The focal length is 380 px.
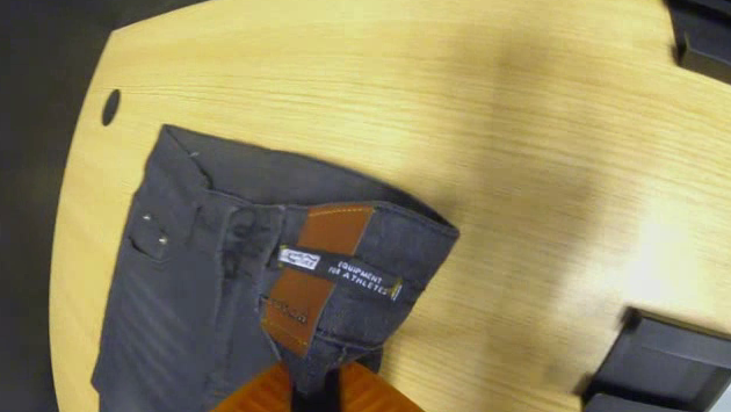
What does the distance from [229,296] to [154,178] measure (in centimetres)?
16.8

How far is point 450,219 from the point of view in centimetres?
18.2

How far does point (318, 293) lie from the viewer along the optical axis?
0.125m

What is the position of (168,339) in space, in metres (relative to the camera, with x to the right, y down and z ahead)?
(-0.164, 0.132, 0.267)

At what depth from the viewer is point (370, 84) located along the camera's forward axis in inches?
8.41

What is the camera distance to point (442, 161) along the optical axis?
0.615 ft

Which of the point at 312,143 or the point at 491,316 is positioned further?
the point at 312,143

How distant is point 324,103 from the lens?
229 millimetres

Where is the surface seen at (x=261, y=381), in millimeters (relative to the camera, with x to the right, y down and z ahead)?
(-34, 71, 114)

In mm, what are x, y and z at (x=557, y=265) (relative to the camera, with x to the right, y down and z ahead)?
(90, 30, 154)

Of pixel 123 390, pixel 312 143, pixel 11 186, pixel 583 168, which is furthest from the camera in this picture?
pixel 11 186

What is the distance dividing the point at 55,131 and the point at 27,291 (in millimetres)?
343

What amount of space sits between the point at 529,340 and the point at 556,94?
0.440ft

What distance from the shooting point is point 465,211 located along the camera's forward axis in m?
0.179

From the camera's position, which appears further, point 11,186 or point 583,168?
point 11,186

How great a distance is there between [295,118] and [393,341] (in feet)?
0.556

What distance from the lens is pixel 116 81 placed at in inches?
15.90

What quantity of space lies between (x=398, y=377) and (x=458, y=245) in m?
0.087

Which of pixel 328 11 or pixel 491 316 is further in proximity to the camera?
pixel 328 11

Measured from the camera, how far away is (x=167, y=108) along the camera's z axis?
327 mm

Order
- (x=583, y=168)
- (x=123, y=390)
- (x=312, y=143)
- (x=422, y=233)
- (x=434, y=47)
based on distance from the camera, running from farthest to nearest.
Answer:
(x=123, y=390) > (x=312, y=143) > (x=434, y=47) > (x=583, y=168) > (x=422, y=233)

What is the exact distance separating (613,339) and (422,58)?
19.5cm

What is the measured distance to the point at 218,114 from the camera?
28.3 centimetres
